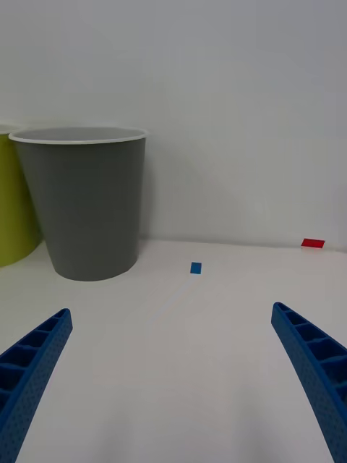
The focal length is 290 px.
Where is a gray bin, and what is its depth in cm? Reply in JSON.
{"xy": [87, 198], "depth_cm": 40.0}
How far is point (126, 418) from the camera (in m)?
0.273
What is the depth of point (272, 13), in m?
0.431
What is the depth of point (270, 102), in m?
0.485
